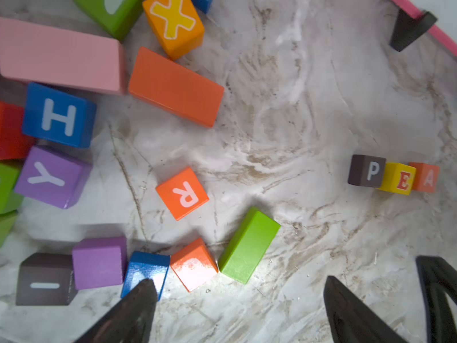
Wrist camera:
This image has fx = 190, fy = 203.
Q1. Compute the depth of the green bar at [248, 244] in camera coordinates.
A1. About 6.6in from the camera.

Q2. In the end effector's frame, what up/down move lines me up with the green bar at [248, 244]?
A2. Move 1.5in down.

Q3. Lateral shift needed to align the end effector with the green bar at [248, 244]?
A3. 0.3in right, more or less.

